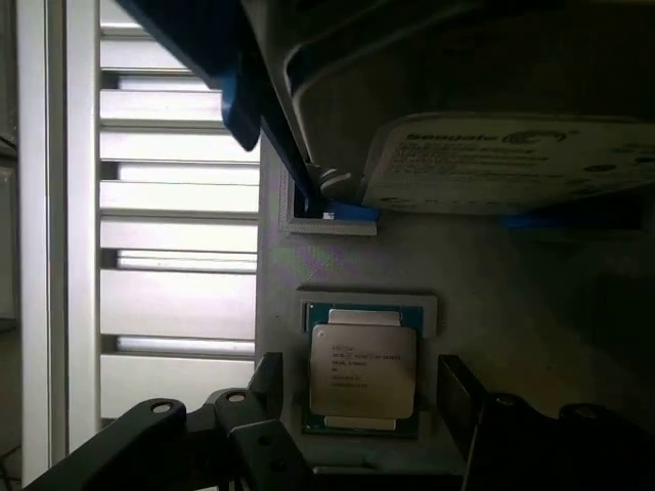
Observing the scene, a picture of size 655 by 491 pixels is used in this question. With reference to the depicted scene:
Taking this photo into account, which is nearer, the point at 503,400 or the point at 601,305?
the point at 503,400

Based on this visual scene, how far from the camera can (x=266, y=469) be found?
71 millimetres

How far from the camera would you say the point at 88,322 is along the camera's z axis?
0.185 metres

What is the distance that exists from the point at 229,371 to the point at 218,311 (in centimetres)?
2.8

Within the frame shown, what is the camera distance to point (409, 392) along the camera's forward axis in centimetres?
16.2

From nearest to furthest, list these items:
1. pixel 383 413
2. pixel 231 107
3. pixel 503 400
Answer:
pixel 231 107
pixel 503 400
pixel 383 413

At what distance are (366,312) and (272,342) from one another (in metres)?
0.043

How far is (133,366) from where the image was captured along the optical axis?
7.31 inches

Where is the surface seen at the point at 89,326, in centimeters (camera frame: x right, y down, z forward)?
(-11.0, 3.5, 18.5)

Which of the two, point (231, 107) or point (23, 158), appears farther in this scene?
point (23, 158)

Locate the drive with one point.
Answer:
(491, 165)

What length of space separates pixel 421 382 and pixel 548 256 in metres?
0.075

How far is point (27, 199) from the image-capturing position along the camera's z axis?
18.1 centimetres

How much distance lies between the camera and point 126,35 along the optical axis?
7.01 inches

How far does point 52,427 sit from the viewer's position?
0.618ft

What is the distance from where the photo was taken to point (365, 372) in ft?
0.532

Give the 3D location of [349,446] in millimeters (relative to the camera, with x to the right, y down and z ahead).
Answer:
(10, 85, 173)

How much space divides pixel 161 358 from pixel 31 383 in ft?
0.205
